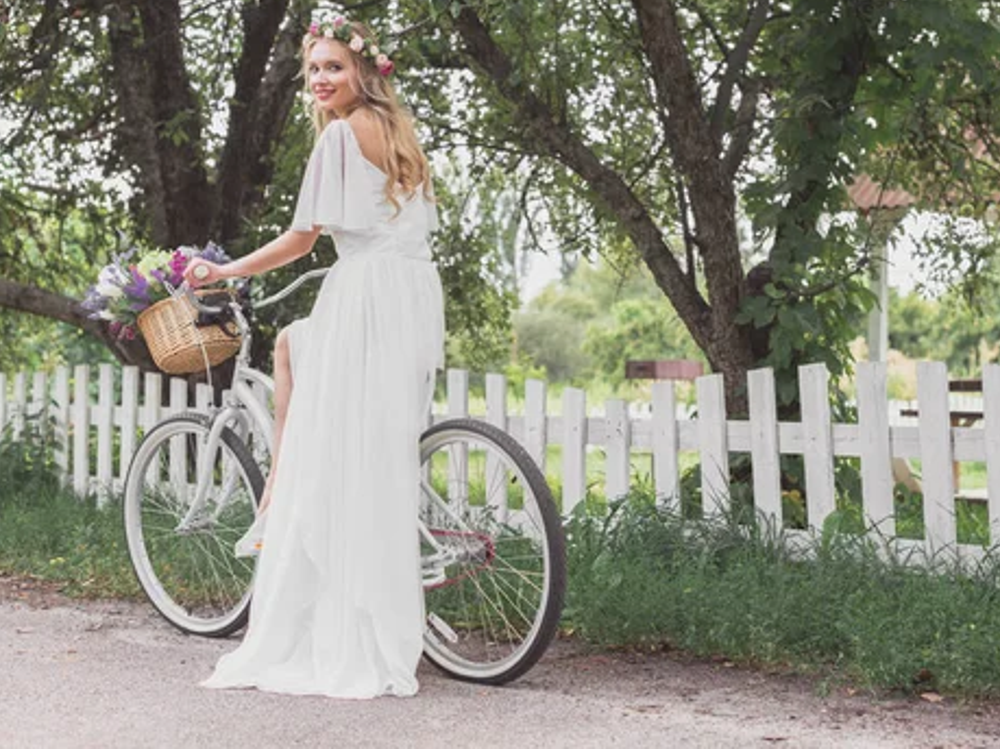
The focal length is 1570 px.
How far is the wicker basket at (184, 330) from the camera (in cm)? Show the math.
Edges: (149, 355), (235, 317)
Real span ≈ 32.8 cm
Span in pixels = √((235 − 149)² + (355 − 317)²) = 94 px
Depth = focal length × real span ÷ span in pixels = 1570 × 32.8 ÷ 94 = 547.8 cm
